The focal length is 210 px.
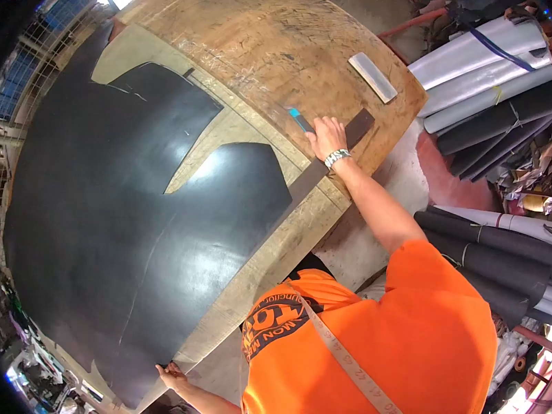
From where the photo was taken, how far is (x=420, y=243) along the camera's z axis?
276 millimetres

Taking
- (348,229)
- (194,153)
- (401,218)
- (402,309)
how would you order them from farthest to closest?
(348,229) → (194,153) → (401,218) → (402,309)

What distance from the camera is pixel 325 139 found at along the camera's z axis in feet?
1.457

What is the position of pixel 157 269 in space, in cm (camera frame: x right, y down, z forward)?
(-32.1, 16.2, 48.6)

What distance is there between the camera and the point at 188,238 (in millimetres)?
493

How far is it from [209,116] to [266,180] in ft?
0.719

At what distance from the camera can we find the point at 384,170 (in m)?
1.417

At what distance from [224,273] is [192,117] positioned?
0.401m

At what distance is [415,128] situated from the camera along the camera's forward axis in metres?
1.442

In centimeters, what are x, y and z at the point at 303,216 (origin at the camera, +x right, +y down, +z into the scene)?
(6.7, 2.3, 52.4)

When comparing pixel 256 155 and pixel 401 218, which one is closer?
pixel 401 218

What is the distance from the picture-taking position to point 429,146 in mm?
1436

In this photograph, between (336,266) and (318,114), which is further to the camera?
(336,266)

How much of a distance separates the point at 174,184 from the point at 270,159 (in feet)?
0.813

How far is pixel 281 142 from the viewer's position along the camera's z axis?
503mm

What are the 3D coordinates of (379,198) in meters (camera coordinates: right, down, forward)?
(0.197, -0.017, 0.370)

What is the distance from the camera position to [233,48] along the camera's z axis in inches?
19.11

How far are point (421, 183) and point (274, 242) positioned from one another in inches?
62.23

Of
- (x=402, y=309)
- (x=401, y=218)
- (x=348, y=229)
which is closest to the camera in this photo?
(x=402, y=309)

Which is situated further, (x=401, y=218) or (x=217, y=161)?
(x=217, y=161)

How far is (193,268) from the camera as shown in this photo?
0.499 metres

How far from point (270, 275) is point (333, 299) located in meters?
0.210

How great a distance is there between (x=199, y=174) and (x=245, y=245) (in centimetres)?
20.6
